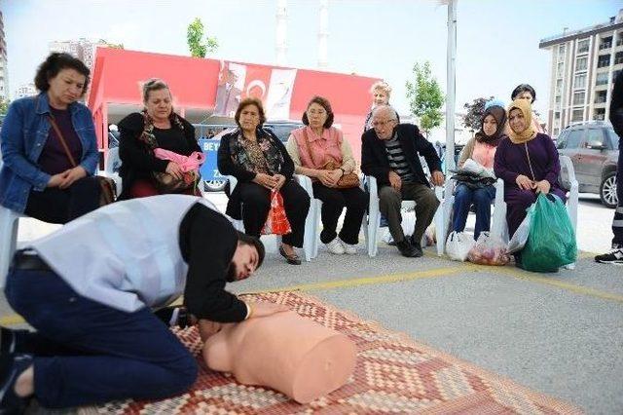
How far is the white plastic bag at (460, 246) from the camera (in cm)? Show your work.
Opposite edges: (446, 242), (475, 242)
True size ≈ 24.6 cm
Apparent size = 475 - 446 = 29 px
Focal length ≈ 530 px
Depth = focal length * true size / apparent size = 530 * 24.6 / 29 = 449.6 cm
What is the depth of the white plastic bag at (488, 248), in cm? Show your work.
Opposite edges: (467, 256), (509, 256)
True size ≈ 33.9 cm
Apparent size = 509 - 467 = 42 px
Depth = focal length * true size / apparent size = 530 * 33.9 / 42 = 427.8 cm
